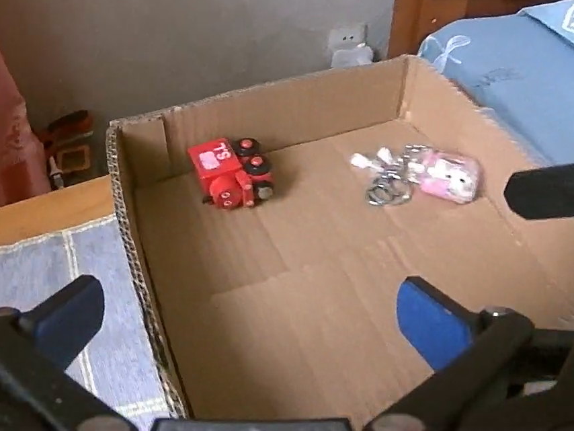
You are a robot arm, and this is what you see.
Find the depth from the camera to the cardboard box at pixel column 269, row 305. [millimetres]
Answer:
286 millimetres
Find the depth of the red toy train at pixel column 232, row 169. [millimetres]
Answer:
339 millimetres
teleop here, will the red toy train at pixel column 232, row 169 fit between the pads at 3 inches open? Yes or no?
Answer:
yes
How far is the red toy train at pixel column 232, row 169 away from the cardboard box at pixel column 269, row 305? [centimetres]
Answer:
9.8 centimetres
